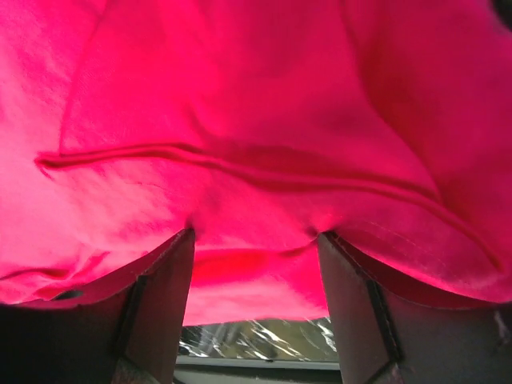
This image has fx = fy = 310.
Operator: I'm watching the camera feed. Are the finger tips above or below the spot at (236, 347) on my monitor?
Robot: Above.
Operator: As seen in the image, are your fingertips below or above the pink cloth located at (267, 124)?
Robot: Below.
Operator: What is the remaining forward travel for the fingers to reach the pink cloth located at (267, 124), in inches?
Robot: 0.7 in.
